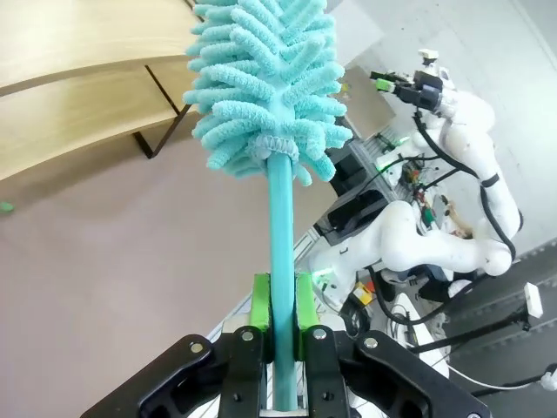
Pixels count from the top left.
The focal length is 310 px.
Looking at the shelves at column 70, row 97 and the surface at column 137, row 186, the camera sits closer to the shelves at column 70, row 97.
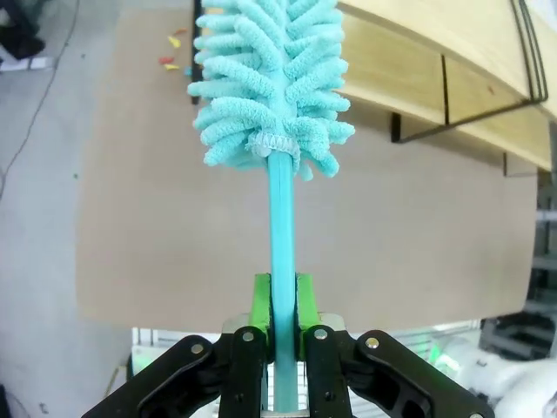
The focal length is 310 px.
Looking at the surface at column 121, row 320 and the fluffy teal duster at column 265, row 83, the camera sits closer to the fluffy teal duster at column 265, row 83.
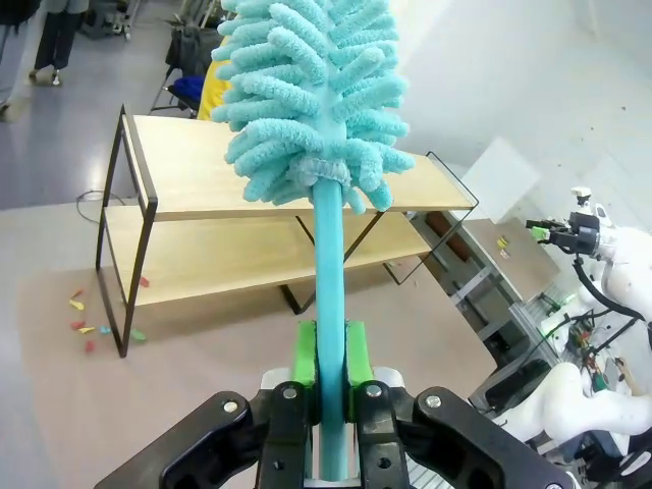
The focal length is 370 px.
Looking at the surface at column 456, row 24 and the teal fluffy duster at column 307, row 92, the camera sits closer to the teal fluffy duster at column 307, row 92.
